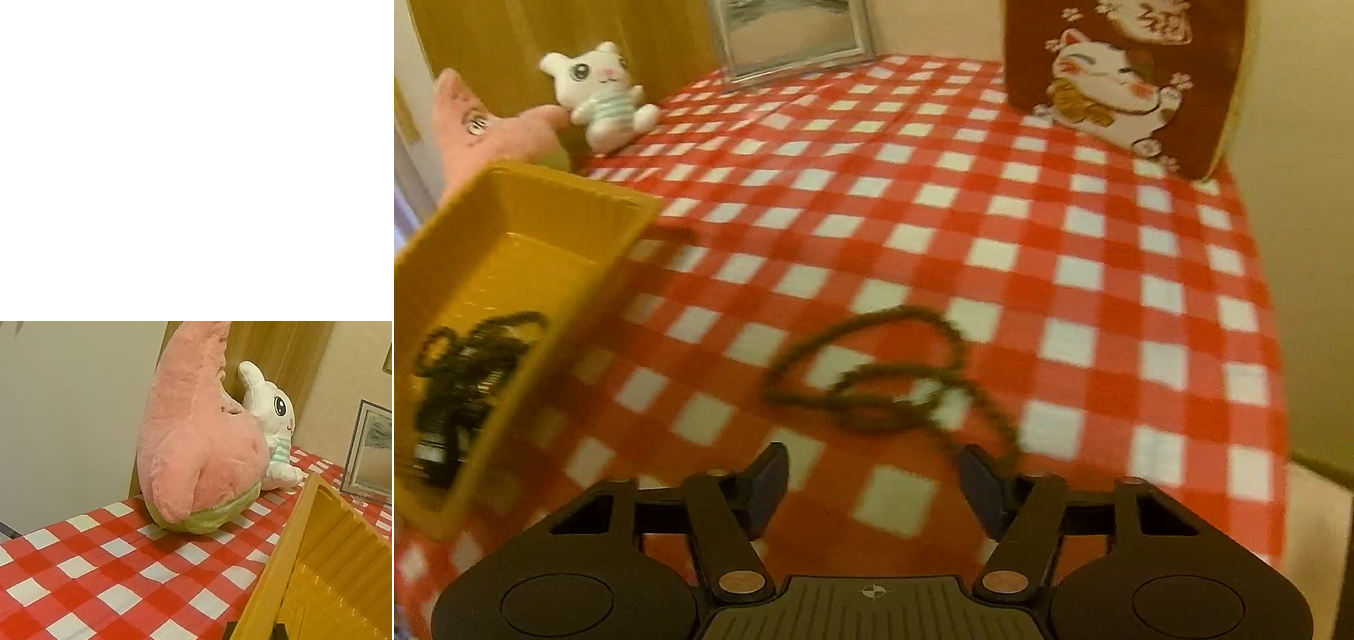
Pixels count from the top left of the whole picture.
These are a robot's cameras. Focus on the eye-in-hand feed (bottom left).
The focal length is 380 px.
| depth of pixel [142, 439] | 40.1 cm |
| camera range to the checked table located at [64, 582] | 29.7 cm |
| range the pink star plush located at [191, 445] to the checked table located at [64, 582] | 16.4 cm |
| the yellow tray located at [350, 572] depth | 31.0 cm |
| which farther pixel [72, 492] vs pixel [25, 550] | Pixel [72, 492] |
